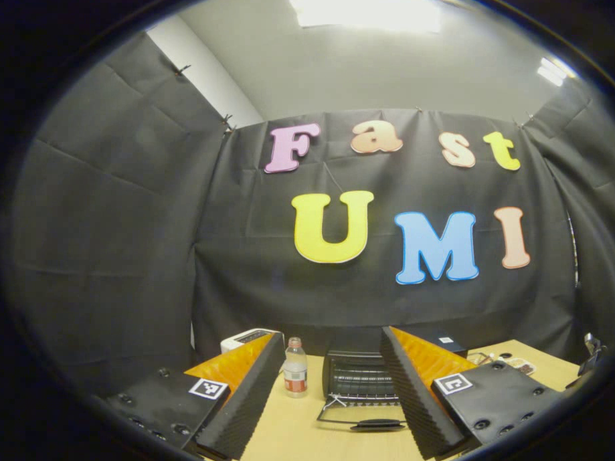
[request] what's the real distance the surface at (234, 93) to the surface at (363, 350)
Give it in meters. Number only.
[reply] 3.181
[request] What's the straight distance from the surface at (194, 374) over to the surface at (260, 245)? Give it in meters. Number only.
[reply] 0.885
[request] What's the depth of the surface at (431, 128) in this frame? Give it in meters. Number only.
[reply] 0.986
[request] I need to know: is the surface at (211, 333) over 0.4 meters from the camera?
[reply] yes
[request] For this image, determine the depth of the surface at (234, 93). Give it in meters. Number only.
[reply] 2.172
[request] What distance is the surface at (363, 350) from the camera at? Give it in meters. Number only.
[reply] 0.445
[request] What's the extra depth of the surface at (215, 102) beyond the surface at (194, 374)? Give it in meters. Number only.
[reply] 1.756
